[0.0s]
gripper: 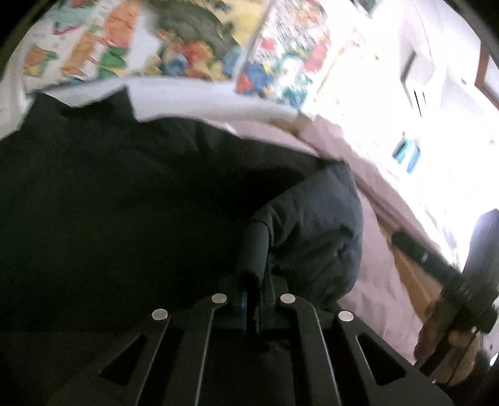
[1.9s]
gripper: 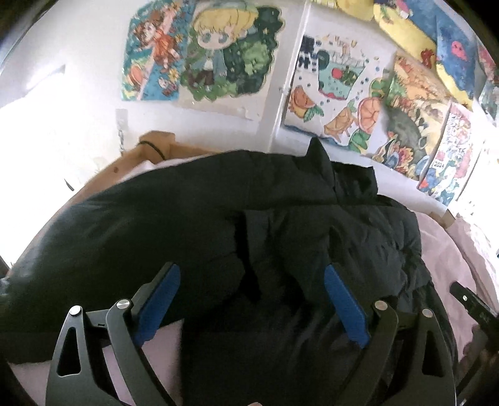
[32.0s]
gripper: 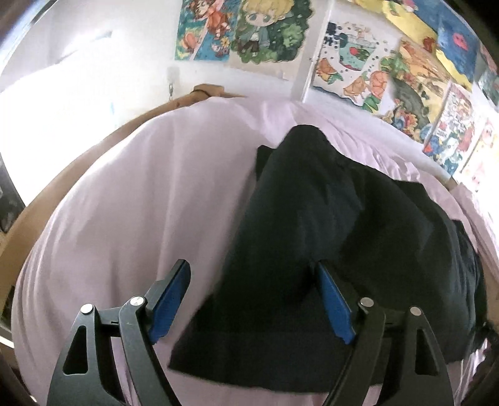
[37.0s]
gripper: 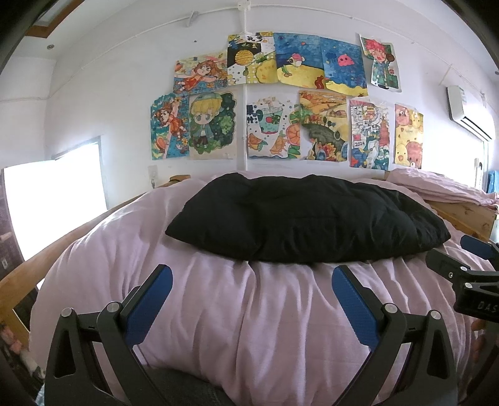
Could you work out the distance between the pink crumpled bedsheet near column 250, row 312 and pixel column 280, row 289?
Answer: 4.8cm
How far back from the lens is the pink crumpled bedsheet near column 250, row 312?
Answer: 18.5cm
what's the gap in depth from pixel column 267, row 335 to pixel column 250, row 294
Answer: 4.4cm
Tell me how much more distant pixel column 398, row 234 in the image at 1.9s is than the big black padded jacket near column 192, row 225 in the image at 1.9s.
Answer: 12.2cm
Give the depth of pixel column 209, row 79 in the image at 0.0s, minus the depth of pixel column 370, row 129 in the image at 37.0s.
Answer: -43.8cm
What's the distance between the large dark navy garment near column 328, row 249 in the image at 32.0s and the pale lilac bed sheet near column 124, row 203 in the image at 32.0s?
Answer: 19.3cm
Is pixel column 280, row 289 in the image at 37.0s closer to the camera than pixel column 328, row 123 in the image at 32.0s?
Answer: yes
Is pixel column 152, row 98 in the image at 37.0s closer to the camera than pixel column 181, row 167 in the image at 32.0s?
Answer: no
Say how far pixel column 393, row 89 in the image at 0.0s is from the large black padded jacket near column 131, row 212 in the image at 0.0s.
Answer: 128.5cm
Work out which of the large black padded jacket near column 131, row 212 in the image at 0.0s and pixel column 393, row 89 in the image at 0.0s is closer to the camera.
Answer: the large black padded jacket near column 131, row 212 in the image at 0.0s
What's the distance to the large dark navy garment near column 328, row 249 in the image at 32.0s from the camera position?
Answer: 13.4cm
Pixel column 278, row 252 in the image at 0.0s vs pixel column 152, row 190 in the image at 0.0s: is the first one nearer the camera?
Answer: yes
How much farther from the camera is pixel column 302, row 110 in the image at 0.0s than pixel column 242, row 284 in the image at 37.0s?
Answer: 36.1cm
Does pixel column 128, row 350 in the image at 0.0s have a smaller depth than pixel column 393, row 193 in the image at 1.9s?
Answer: yes
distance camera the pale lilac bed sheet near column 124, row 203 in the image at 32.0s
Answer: 16.6cm
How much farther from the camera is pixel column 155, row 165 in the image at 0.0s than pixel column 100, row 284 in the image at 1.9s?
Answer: 10.7cm
